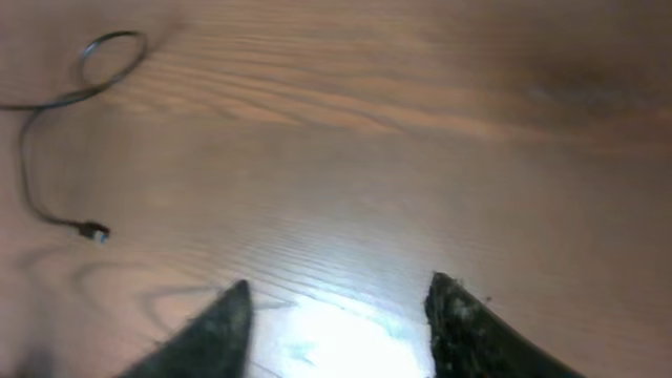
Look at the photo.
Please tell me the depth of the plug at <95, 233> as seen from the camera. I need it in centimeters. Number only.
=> 41.4
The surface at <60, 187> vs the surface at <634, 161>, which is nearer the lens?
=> surface at <634, 161>
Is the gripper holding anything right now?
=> No, nothing
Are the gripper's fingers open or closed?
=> Open
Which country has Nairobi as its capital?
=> Kenya
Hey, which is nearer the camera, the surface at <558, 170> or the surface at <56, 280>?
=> surface at <558, 170>
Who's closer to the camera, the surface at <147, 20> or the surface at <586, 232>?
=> surface at <586, 232>
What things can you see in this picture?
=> A wooden surface, a dark cable, gripper fingers
